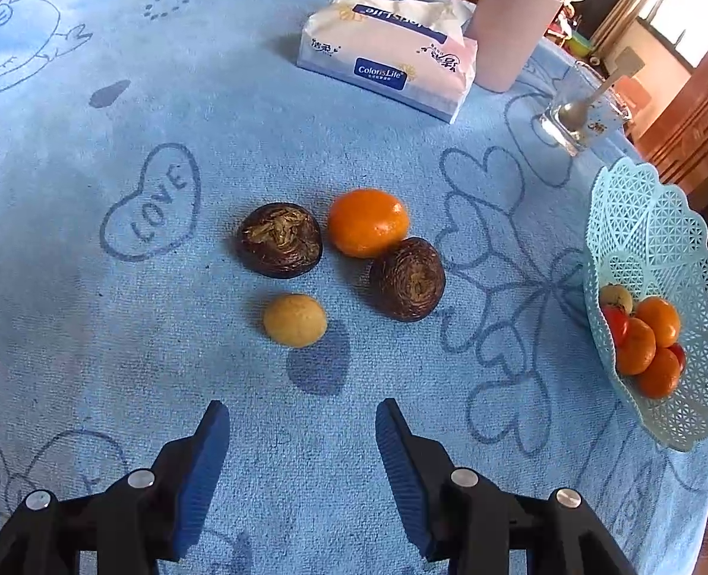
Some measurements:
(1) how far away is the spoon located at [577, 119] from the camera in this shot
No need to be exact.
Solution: The spoon located at [577, 119] sits about 27 centimetres away.
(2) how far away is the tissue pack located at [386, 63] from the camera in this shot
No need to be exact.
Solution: The tissue pack located at [386, 63] sits about 22 centimetres away.
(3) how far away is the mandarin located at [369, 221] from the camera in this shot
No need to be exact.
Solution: The mandarin located at [369, 221] sits about 17 centimetres away.
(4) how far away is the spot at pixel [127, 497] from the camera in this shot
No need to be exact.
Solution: The spot at pixel [127, 497] sits about 6 centimetres away.
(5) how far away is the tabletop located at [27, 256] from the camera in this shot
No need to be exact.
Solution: The tabletop located at [27, 256] sits about 15 centimetres away.
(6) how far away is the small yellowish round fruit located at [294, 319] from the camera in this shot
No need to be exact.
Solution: The small yellowish round fruit located at [294, 319] sits about 16 centimetres away.
